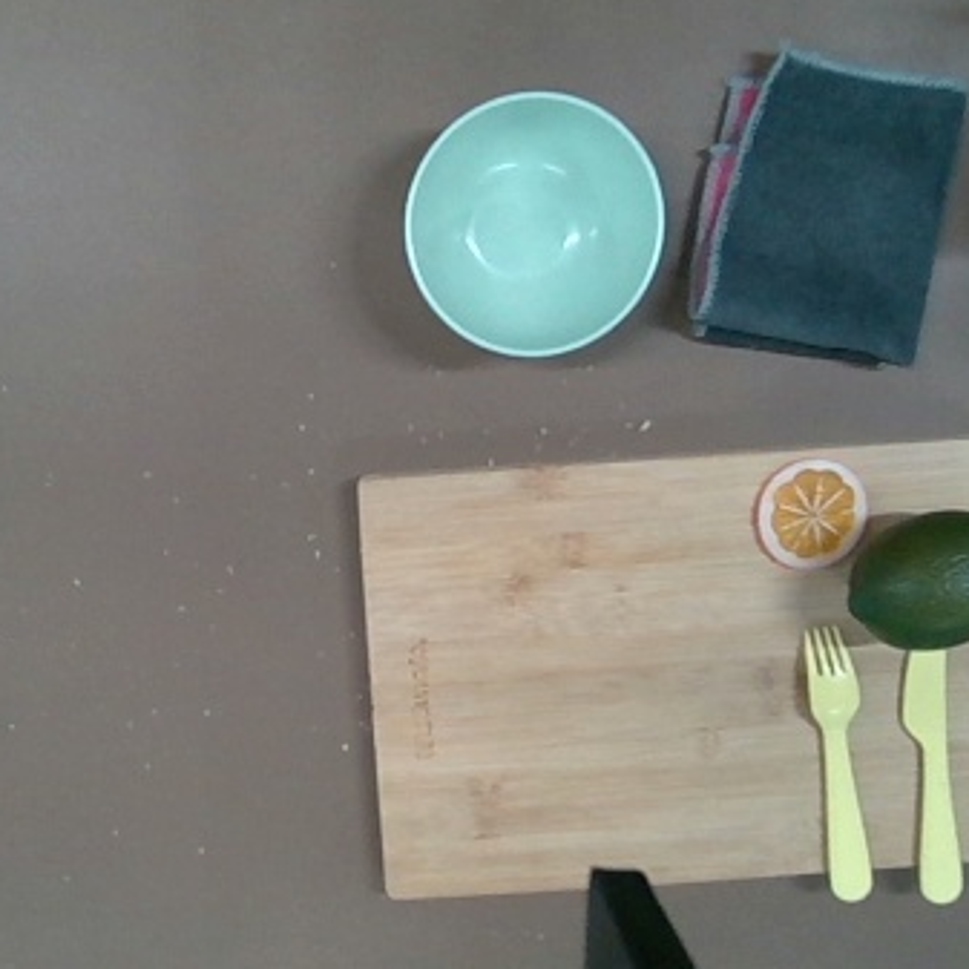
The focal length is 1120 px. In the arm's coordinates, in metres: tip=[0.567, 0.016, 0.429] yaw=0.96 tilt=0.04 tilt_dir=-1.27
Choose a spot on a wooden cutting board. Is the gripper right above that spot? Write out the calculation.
Wooden cutting board: at (582, 628)
Where the gripper would land: (337, 480)
Error right in the image ≈ 0.128 m
Error up in the image ≈ -0.079 m
Image right, in the arm's axes = (cos(yaw), sin(yaw)) = (cos(0.96), sin(0.96)) = (0.574, 0.819)
Image up, in the arm's axes = (-sin(yaw), cos(yaw)) = (-0.819, 0.574)
Move = error right · image right + error up · image up = 0.128 · (0.574, 0.819) + (-0.079) · (-0.819, 0.574) = (0.138, 0.059) m
Goal = tip + move = (0.567, 0.016) + (0.138, 0.059) = (0.705, 0.075) m
Length of the move = √(0.138² + 0.059²) = 0.150 m
Lined up (within 0.02 m)? 0.150 ≥ 0.02, so no
